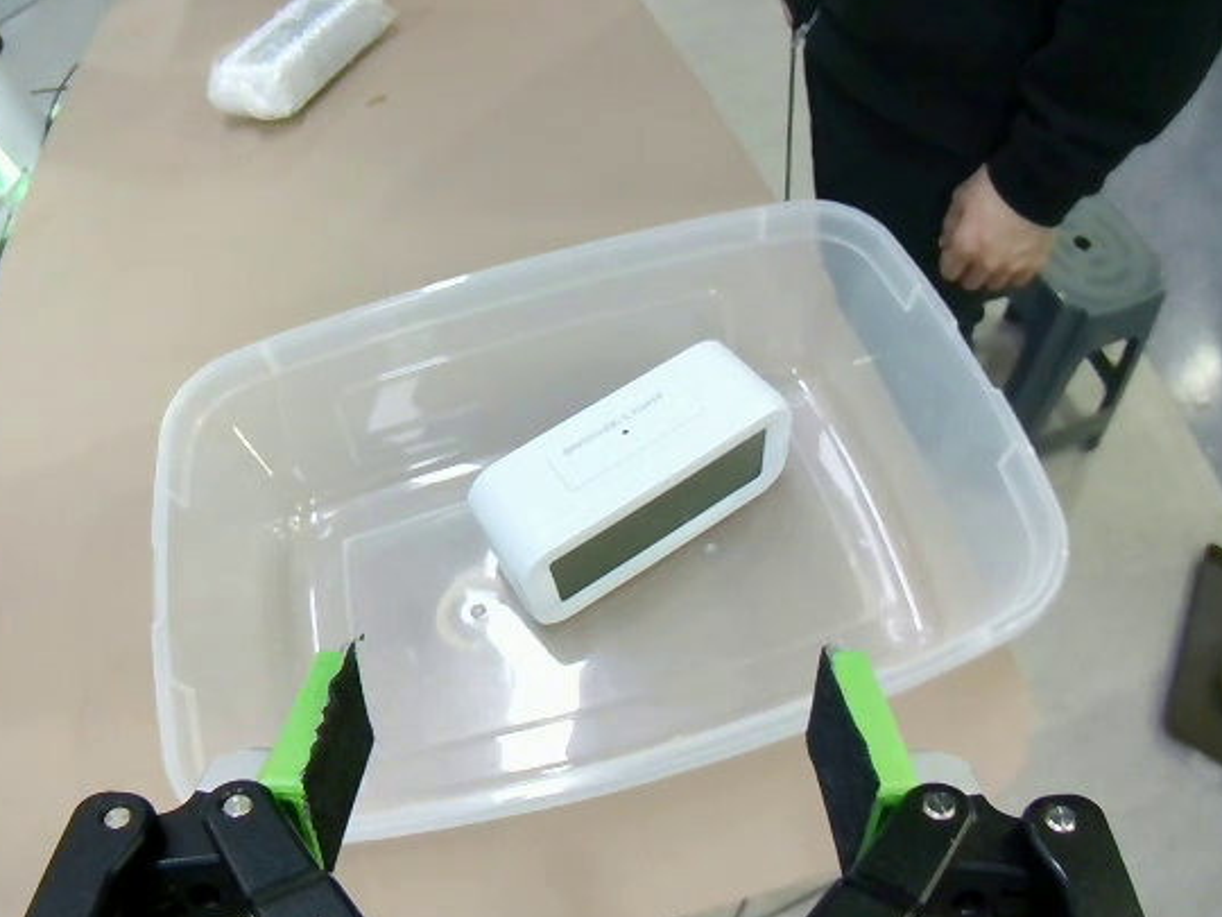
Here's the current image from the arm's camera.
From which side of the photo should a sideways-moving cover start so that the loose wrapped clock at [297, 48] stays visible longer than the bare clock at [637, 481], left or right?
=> Right.
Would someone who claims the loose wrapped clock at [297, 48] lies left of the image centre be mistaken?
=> No.
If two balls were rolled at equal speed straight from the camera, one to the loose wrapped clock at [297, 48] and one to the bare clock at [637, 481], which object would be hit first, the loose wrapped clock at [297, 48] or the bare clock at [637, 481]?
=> The bare clock.
